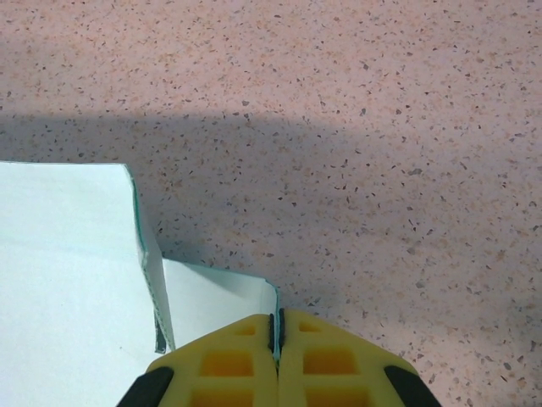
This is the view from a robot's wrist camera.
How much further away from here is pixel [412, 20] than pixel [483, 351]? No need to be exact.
approximately 0.06 m

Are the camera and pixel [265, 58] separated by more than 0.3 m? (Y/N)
N

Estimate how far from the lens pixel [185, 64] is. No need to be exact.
approximately 0.22 m

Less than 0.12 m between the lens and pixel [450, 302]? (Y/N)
N

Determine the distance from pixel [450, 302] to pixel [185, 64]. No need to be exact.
approximately 0.21 m

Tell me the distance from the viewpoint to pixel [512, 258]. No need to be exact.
approximately 0.16 m

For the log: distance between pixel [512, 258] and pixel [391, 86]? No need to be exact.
approximately 0.11 m

